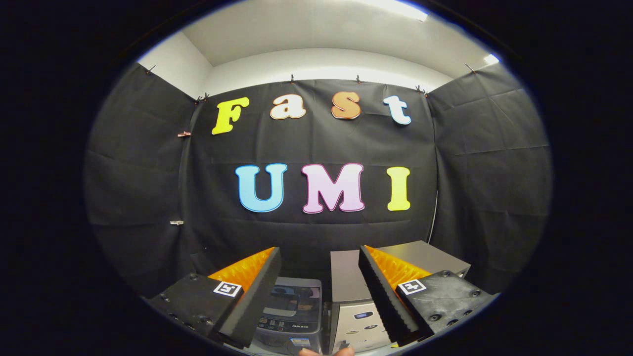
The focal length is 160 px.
Find the distance between the black cloth wall at (316, 148) and the camera. (Unit: metres) Just the number.
Answer: 0.937
